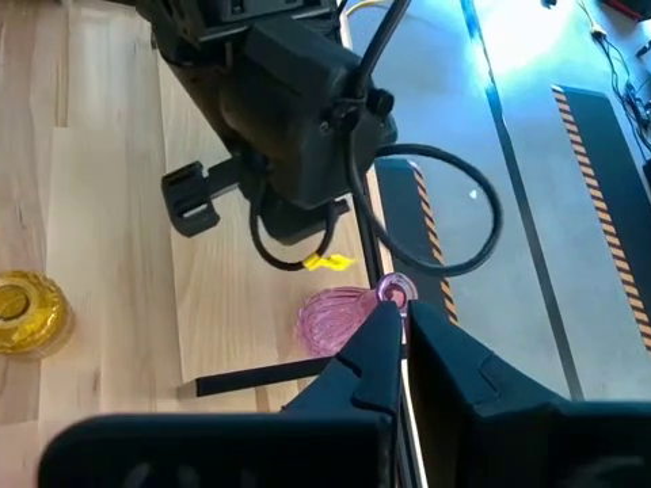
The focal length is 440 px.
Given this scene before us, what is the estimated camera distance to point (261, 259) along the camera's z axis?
447mm

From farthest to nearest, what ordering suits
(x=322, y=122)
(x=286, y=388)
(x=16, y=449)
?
(x=286, y=388) → (x=16, y=449) → (x=322, y=122)

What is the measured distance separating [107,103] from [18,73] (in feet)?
0.268

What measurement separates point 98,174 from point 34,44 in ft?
0.519

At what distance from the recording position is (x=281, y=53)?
198mm

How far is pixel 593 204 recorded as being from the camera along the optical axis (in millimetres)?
2099

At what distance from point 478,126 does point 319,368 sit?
1.932 m

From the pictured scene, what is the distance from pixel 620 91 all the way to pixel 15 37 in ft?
10.076

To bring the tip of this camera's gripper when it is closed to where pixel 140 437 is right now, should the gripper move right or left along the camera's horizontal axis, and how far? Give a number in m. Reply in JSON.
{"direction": "left", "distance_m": 0.034}

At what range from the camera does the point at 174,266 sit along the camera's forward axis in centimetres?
41.4

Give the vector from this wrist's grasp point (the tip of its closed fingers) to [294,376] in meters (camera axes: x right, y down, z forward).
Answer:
(-0.039, 0.066, 0.177)

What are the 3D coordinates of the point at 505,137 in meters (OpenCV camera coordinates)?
(0.854, -0.505, 2.021)

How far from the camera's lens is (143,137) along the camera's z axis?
490 millimetres

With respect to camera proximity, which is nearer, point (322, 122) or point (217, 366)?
point (322, 122)

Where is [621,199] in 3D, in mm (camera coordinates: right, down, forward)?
(1571, -234, 2198)

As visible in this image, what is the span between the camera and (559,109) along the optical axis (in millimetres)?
2260

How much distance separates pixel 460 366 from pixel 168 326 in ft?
1.349

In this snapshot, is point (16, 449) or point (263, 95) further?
point (16, 449)

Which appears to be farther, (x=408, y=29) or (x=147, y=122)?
(x=408, y=29)

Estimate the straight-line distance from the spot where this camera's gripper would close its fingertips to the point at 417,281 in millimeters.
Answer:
1509

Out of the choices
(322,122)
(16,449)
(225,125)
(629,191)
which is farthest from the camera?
(629,191)

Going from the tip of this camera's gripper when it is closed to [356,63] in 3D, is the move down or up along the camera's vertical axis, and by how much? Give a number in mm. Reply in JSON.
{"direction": "up", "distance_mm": 98}

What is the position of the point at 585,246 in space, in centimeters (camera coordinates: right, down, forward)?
(122.7, 1.0, 197.7)

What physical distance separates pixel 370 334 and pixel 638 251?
257.7cm

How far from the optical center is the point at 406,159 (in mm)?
1748

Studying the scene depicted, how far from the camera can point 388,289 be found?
0.323 m

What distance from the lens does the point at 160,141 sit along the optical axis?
19.50 inches
